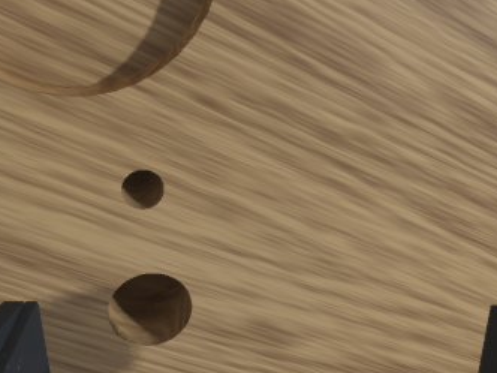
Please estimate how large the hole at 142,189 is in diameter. 0.8 centimetres.
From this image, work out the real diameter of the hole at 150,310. 1.7 centimetres.
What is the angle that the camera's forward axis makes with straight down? 25°.
